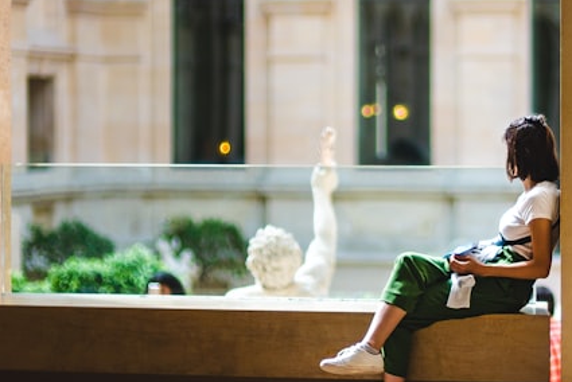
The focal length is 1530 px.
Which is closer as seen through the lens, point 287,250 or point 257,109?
point 287,250

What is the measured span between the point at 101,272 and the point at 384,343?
7.99 ft

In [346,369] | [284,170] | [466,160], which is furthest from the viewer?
[466,160]

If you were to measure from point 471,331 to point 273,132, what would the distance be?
21.1 m

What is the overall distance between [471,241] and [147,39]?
21215mm

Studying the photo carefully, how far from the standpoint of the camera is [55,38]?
92.8ft

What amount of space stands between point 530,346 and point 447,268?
61cm

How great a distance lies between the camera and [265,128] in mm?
29176

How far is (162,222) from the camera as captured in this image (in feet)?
32.7

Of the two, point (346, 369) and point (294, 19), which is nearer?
point (346, 369)

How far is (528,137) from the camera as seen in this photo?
808 centimetres

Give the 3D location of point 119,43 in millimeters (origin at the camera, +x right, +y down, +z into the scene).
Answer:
(-3185, -2816, 29178)

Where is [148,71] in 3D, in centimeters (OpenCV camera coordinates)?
(-264, -229, 2938)

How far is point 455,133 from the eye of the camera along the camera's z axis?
28.2 metres

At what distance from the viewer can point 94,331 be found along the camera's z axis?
8.55m

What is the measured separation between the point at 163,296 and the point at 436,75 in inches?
783

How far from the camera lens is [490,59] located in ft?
91.8

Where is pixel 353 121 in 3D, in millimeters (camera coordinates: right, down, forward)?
(1281, -1318, 28976)

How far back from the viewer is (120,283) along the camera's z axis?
31.7 ft

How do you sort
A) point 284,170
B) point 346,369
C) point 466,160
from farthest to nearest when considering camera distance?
point 466,160 > point 284,170 > point 346,369

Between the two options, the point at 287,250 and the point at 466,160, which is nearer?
the point at 287,250

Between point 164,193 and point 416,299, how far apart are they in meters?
2.53

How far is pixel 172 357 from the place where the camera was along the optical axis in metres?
8.43
